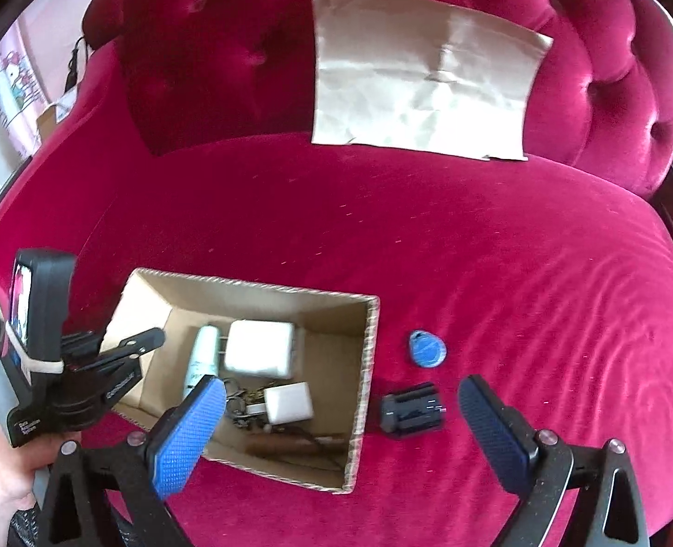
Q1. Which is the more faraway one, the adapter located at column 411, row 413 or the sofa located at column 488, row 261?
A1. sofa

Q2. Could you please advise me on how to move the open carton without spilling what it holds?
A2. Keep it upright and level, supporting it from underneath or holding it firmly by opposite sides.

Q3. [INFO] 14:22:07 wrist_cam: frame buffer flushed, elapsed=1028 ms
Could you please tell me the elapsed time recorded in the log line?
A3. The recorded elapsed time is 1028 ms.

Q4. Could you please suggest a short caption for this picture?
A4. Gripper over a velvet seat with assorted small items

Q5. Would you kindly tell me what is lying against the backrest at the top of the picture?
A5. It is a creased sheet of pale paper or thin card.

